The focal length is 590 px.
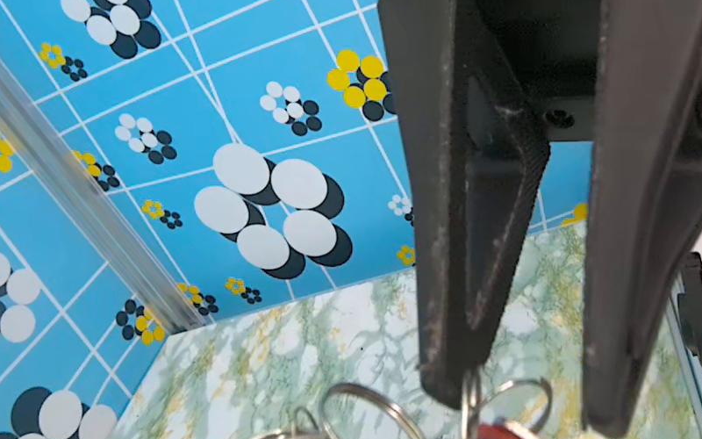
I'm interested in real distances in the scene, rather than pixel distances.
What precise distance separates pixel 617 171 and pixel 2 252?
865 millimetres

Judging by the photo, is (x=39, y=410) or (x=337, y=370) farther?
(x=39, y=410)

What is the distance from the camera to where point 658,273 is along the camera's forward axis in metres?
0.100

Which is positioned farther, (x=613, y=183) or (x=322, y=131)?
(x=322, y=131)

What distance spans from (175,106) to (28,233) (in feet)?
0.794

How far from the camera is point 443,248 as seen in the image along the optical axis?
110 millimetres

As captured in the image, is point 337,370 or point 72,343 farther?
point 72,343

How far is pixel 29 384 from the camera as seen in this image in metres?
0.828

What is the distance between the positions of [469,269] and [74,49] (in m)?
0.796

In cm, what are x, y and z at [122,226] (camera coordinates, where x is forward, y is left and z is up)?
(94.9, 32.3, 0.0)

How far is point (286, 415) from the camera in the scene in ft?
2.364

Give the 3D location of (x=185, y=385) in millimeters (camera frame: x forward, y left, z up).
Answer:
(864, 205, -197)

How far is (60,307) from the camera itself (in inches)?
34.71

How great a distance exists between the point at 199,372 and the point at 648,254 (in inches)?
32.47

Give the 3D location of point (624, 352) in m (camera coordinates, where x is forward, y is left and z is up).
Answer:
(0.090, -0.044, -0.020)

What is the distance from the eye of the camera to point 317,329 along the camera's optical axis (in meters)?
0.812

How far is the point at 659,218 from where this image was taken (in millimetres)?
110

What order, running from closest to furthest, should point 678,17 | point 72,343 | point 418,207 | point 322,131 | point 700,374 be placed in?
point 678,17 → point 418,207 → point 700,374 → point 322,131 → point 72,343

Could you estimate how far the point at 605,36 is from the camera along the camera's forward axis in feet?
0.317

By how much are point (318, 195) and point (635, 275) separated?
0.767 metres

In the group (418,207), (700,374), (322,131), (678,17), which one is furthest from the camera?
(322,131)

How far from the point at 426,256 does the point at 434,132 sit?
2.3 cm

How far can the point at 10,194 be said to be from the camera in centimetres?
84.5
